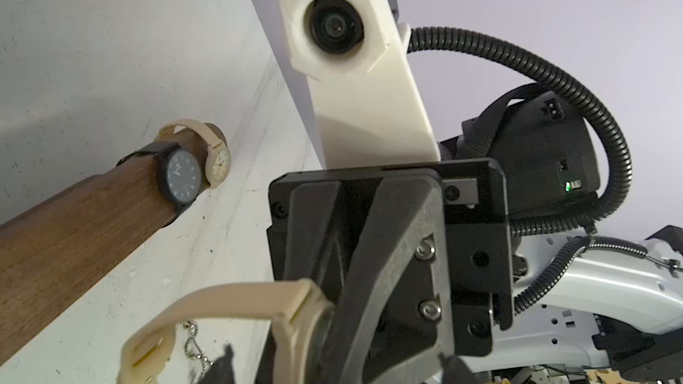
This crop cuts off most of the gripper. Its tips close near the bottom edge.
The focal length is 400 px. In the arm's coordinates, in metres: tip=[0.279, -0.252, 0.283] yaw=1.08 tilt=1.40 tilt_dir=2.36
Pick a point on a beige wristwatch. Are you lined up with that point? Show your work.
Beige wristwatch: pixel (292, 356)
Spot straight below the gripper: (343, 378)
Offset right in the picture ≈ -0.014 m
Offset up in the picture ≈ 0.001 m
Picture right, in the arm's axes = (cos(yaw), sin(yaw)) = (cos(1.08), sin(1.08)) = (0.471, 0.882)
Picture up, in the arm's axes = (-sin(yaw), cos(yaw)) = (-0.882, 0.471)
Move = offset right · picture right + offset up · picture up = -0.014 · (0.471, 0.882) + 0.001 · (-0.882, 0.471) = (-0.007, -0.012) m
Target = tip + move = (0.279, -0.252) + (-0.007, -0.012) = (0.272, -0.264) m
Length of the move = √((-0.007)² + (-0.012)²) = 0.014 m
Lined up (within 0.02 m)? 0.014 < 0.02, so yes
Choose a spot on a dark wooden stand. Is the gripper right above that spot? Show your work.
Dark wooden stand: pixel (11, 270)
Spot straight below the gripper: (343, 378)
Offset right in the picture ≈ -0.019 m
Offset up in the picture ≈ 0.067 m
Picture right, in the arm's axes = (cos(yaw), sin(yaw)) = (cos(1.08), sin(1.08)) = (0.471, 0.882)
Picture up, in the arm's axes = (-sin(yaw), cos(yaw)) = (-0.882, 0.471)
Move = offset right · picture right + offset up · picture up = -0.019 · (0.471, 0.882) + 0.067 · (-0.882, 0.471) = (-0.068, 0.015) m
Target = tip + move = (0.279, -0.252) + (-0.068, 0.015) = (0.211, -0.237) m
Length of the move = √((-0.068)² + 0.015²) = 0.070 m
Lined up (within 0.02 m)? 0.070 ≥ 0.02, so no
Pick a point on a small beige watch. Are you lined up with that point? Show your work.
Small beige watch: pixel (219, 160)
Spot straight below the gripper: (343, 378)
Offset right in the picture ≈ 0.075 m (measured parallel to the ground, though from here the point appears left of the landing spot)
Offset up in the picture ≈ 0.206 m
Picture right, in the arm's axes = (cos(yaw), sin(yaw)) = (cos(1.08), sin(1.08)) = (0.471, 0.882)
Picture up, in the arm's axes = (-sin(yaw), cos(yaw)) = (-0.882, 0.471)
Move = offset right · picture right + offset up · picture up = 0.075 · (0.471, 0.882) + 0.206 · (-0.882, 0.471) = (-0.146, 0.163) m
Target = tip + move = (0.279, -0.252) + (-0.146, 0.163) = (0.133, -0.089) m
Length of the move = √((-0.146)² + 0.163²) = 0.219 m
Lined up (within 0.02 m)? 0.219 ≥ 0.02, so no
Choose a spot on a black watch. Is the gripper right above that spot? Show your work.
Black watch: pixel (178, 178)
Spot straight below the gripper: (343, 378)
Offset right in the picture ≈ 0.045 m (measured parallel to the ground, though from here the point appears left of the landing spot)
Offset up in the picture ≈ 0.166 m
Picture right, in the arm's axes = (cos(yaw), sin(yaw)) = (cos(1.08), sin(1.08)) = (0.471, 0.882)
Picture up, in the arm's axes = (-sin(yaw), cos(yaw)) = (-0.882, 0.471)
Move = offset right · picture right + offset up · picture up = 0.045 · (0.471, 0.882) + 0.166 · (-0.882, 0.471) = (-0.125, 0.118) m
Target = tip + move = (0.279, -0.252) + (-0.125, 0.118) = (0.154, -0.134) m
Length of the move = √((-0.125)² + 0.118²) = 0.172 m
Lined up (within 0.02 m)? 0.172 ≥ 0.02, so no
